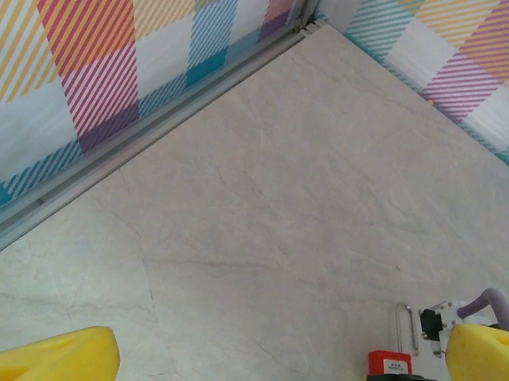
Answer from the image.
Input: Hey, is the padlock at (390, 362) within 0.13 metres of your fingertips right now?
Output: No.
